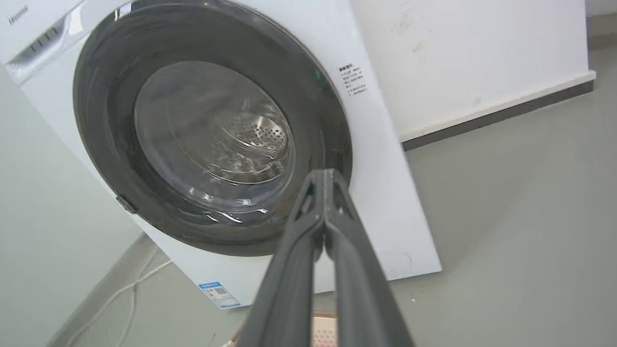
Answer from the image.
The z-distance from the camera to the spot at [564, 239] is 0.565m.
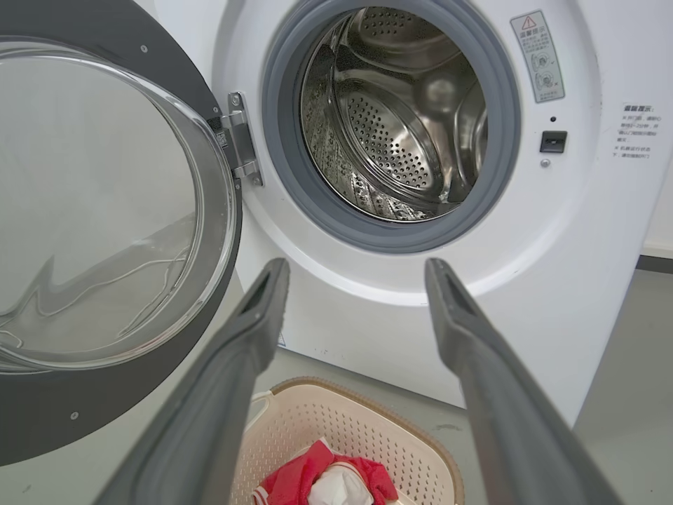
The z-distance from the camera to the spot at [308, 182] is 0.547m.
